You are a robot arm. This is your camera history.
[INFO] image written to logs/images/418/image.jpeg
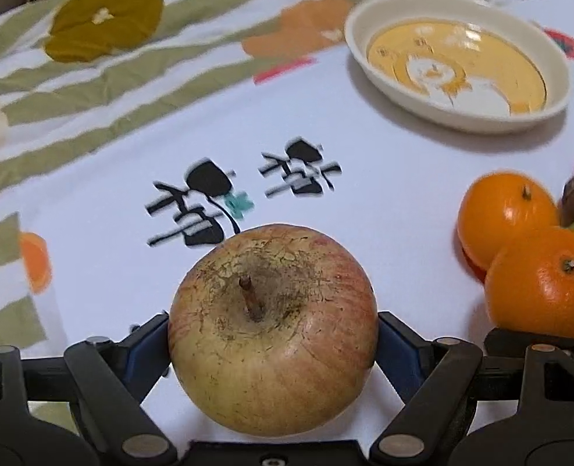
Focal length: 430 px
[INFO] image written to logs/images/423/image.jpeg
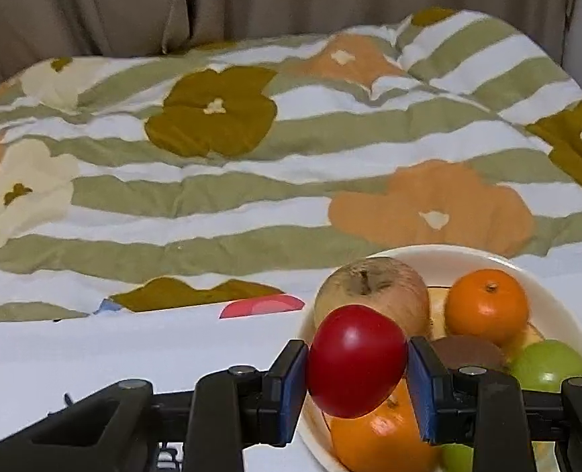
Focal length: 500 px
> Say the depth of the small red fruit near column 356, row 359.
around 137 mm
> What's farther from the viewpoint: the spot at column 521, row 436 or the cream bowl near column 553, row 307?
the cream bowl near column 553, row 307
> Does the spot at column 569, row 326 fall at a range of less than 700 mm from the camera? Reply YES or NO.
YES
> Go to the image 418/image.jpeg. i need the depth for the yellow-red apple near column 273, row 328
around 118 mm
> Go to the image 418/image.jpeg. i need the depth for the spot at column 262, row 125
around 314 mm
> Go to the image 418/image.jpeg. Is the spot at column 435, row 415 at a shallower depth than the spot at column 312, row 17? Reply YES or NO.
YES
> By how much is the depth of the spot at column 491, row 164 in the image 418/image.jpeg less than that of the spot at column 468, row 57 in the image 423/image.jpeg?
687 mm
